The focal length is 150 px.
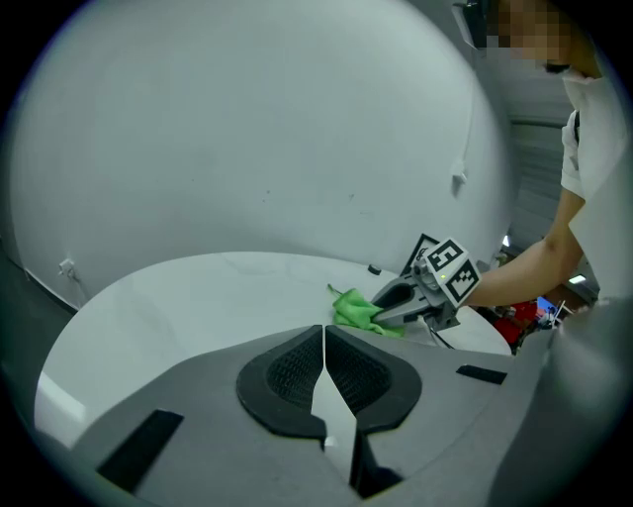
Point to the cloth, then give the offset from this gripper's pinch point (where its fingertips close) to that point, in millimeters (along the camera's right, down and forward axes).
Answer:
(356, 309), offset (52, 38, 119)

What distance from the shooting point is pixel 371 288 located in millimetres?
405

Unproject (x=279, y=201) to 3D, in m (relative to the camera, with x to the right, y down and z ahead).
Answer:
(-0.112, -0.145, 0.401)

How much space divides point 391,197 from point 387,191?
3.0cm

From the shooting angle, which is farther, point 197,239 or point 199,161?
point 197,239

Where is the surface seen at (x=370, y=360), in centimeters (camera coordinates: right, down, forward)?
(2.6, 5.4, 6.3)

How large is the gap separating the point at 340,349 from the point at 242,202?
414mm

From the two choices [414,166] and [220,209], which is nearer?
[220,209]

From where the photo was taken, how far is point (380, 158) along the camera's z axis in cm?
42.6

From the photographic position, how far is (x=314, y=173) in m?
0.397

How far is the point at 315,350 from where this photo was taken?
0.091 m

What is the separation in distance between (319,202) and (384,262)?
37.8 centimetres

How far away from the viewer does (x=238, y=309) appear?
194 mm

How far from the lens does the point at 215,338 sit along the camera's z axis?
0.462 feet

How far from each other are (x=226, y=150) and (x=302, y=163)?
204 mm

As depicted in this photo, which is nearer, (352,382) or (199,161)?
(352,382)

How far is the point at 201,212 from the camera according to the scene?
0.344m

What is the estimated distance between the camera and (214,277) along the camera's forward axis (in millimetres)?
228
